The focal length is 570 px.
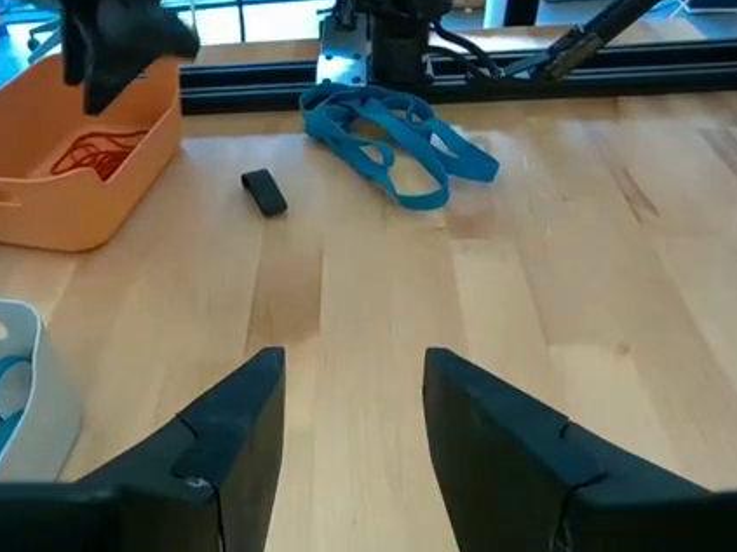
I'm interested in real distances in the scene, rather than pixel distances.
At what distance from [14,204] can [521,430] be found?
407 millimetres

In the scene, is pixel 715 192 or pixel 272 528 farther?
pixel 715 192

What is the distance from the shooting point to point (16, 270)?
0.398 meters

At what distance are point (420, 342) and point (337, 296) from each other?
65mm

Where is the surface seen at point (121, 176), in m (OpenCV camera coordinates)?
(-0.186, -0.075, 0.405)

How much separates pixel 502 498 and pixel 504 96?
532mm

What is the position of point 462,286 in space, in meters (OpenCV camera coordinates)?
(0.061, 0.007, 0.385)

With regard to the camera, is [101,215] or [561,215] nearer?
[101,215]

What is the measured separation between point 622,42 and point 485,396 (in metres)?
0.651

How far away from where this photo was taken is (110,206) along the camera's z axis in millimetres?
403

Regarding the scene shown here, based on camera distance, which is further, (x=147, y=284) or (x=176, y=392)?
(x=147, y=284)

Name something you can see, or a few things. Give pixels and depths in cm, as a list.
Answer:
- orange basket [32,145]: 47.8 cm

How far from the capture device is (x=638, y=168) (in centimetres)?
47.7

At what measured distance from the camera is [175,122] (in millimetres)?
484

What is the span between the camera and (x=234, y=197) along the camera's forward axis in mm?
457

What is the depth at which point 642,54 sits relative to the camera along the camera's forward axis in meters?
0.580

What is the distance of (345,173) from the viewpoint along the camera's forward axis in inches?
18.82

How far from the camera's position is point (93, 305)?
0.374 metres
